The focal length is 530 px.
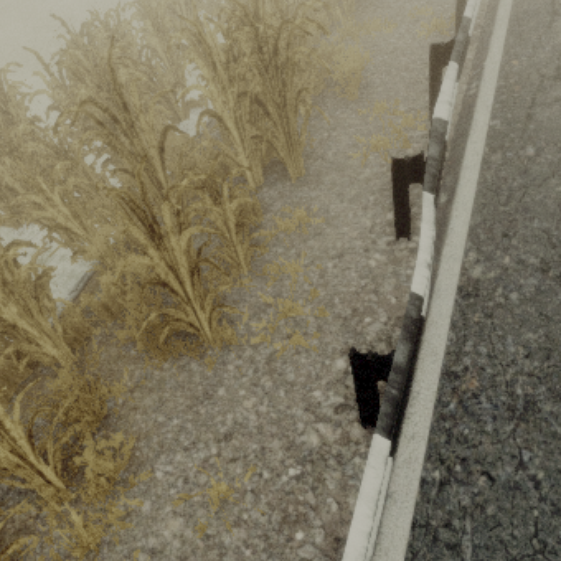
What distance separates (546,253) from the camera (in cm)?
438

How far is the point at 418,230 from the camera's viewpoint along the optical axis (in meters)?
5.05

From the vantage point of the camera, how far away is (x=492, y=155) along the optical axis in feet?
17.6

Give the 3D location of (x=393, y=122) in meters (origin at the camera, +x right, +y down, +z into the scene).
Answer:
(1.34, -1.92, 6.39)

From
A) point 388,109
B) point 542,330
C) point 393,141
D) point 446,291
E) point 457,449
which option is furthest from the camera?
point 388,109

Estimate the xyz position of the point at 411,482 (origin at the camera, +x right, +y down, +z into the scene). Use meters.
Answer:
(0.79, 1.23, 3.43)

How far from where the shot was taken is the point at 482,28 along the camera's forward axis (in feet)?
24.3

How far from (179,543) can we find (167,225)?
6.97ft

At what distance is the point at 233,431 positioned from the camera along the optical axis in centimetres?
405

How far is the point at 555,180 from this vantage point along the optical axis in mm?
4906

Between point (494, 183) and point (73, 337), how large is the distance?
4197mm

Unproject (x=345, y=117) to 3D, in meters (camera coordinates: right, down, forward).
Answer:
(0.81, -2.09, 6.69)

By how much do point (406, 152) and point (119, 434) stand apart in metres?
4.19

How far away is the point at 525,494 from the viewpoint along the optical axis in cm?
324

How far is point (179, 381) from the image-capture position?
4440 millimetres

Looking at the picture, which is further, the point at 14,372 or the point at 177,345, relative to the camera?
the point at 14,372

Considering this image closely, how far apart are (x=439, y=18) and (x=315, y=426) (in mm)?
6821

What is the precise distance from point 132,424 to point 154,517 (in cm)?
78

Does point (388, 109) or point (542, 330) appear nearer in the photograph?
point (542, 330)

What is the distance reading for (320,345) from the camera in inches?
174

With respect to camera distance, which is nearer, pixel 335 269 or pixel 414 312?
pixel 414 312

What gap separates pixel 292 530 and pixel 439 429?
3.77 feet

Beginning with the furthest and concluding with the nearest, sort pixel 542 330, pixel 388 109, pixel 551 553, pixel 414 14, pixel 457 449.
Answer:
pixel 414 14
pixel 388 109
pixel 542 330
pixel 457 449
pixel 551 553
